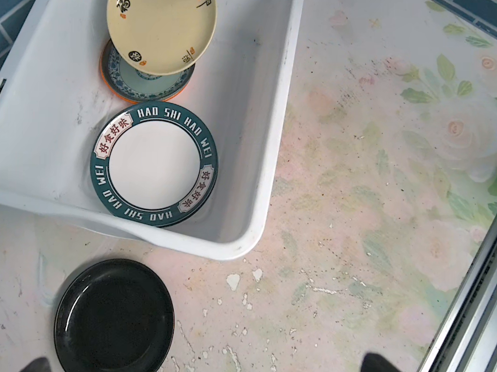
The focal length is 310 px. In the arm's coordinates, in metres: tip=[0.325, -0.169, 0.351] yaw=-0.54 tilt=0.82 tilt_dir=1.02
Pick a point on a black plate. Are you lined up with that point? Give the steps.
Black plate: pixel (115, 307)
Where the gripper would land if it went straight down: (196, 326)
Offset right in the image ≈ -0.106 m
Offset up in the image ≈ 0.023 m
Image right, in the arm's axes = (cos(yaw), sin(yaw)) = (cos(-0.54), sin(-0.54)) = (0.858, -0.514)
Image up, in the arm's axes = (-sin(yaw), cos(yaw)) = (0.514, 0.858)
Move = offset right × image right + offset up × image up = -0.106 × (0.858, -0.514) + 0.023 × (0.514, 0.858) = (-0.079, 0.074) m
Target = tip + move = (0.325, -0.169) + (-0.079, 0.074) = (0.246, -0.095) m
Distance to move = √((-0.079)² + 0.074²) = 0.108 m
Lined up (within 0.02 m)? 0.108 ≥ 0.02, so no
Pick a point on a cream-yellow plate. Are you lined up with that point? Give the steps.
Cream-yellow plate: pixel (162, 16)
Where the gripper would land if it went straight down: (196, 326)
Offset right in the image ≈ -0.049 m
Offset up in the image ≈ 0.372 m
Image right, in the arm's axes = (cos(yaw), sin(yaw)) = (cos(-0.54), sin(-0.54)) = (0.858, -0.514)
Image up, in the arm's axes = (-sin(yaw), cos(yaw)) = (0.514, 0.858)
Move = offset right × image right + offset up × image up = -0.049 × (0.858, -0.514) + 0.372 × (0.514, 0.858) = (0.149, 0.344) m
Target = tip + move = (0.325, -0.169) + (0.149, 0.344) = (0.474, 0.175) m
Distance to move = √(0.149² + 0.344²) = 0.375 m
Lined up (within 0.02 m)? 0.375 ≥ 0.02, so no
